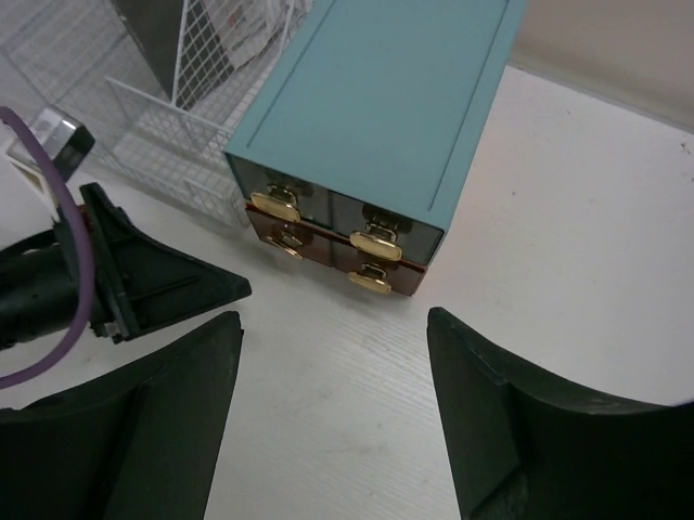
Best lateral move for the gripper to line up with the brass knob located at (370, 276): right.
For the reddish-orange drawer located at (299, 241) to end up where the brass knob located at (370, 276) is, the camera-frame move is 6.2cm to the right, 3.1cm down and 1.5cm back.
